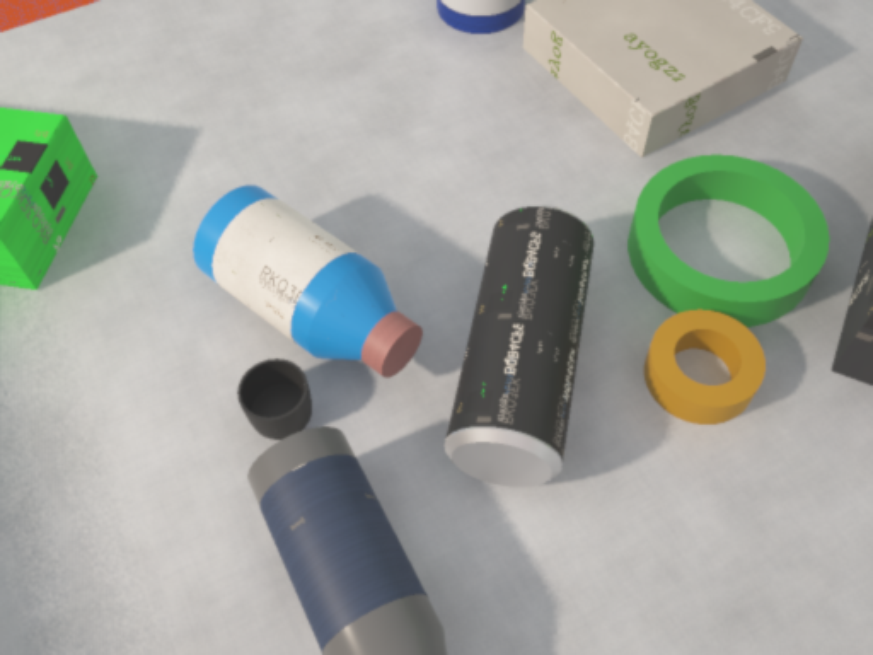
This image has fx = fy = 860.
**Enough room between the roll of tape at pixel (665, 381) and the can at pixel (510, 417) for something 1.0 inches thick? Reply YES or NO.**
YES

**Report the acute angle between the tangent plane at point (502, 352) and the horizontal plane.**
17°

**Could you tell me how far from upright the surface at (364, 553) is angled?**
72°

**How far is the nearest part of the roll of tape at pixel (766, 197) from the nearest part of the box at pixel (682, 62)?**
1.1 inches

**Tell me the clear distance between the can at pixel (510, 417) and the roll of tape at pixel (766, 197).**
1.0 inches

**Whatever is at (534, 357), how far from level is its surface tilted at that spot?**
15°

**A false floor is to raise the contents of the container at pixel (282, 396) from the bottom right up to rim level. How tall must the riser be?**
0.8 inches

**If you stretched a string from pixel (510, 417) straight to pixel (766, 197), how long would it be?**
8.6 inches

